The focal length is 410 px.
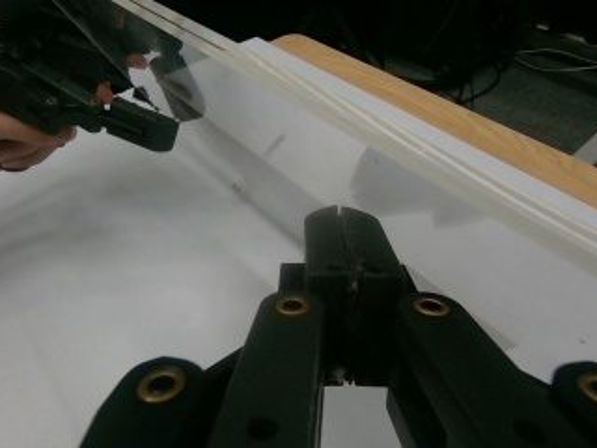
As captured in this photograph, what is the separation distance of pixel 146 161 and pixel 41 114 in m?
0.19

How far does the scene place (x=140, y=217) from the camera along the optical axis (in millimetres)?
364

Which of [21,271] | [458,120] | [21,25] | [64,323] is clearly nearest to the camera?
[21,25]

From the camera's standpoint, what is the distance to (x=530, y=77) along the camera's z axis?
5.509ft

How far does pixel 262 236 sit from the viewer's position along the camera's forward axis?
0.34m

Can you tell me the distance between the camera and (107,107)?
0.25 m

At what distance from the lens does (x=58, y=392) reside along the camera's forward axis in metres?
0.26

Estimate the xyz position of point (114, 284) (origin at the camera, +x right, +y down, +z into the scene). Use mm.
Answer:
(-144, 47, 316)

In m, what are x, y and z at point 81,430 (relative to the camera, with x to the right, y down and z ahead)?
(-0.133, 0.126, 0.246)

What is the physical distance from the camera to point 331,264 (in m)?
0.08

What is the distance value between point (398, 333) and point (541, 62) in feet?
6.90

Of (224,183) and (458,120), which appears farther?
(458,120)

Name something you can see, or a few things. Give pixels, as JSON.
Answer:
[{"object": "strip", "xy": [422, 144]}]

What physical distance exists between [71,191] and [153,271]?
0.14 metres

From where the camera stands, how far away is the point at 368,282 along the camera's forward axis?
0.08 meters

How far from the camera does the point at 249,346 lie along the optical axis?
0.06 meters

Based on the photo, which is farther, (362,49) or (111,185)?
(362,49)

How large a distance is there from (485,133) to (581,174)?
10.3 cm
